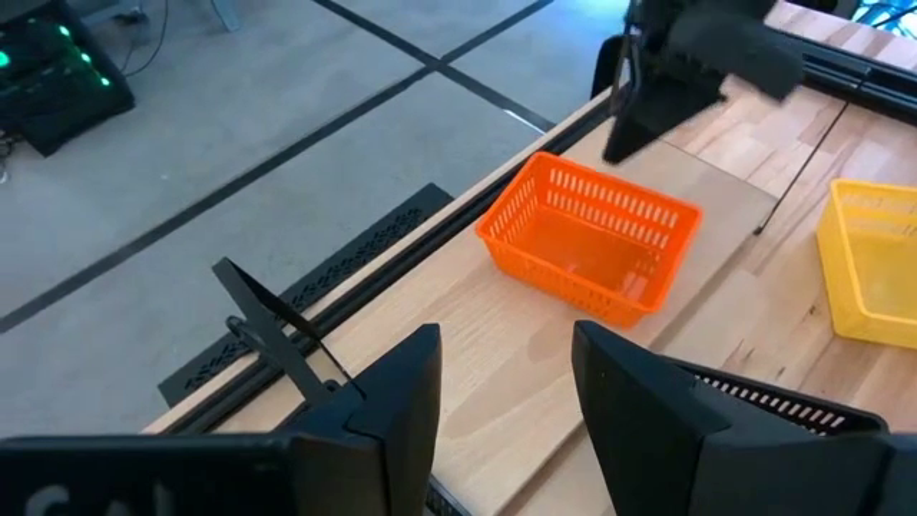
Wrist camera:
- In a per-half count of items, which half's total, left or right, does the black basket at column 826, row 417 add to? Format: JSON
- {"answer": "right"}
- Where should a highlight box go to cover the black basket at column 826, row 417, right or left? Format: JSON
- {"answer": "right"}
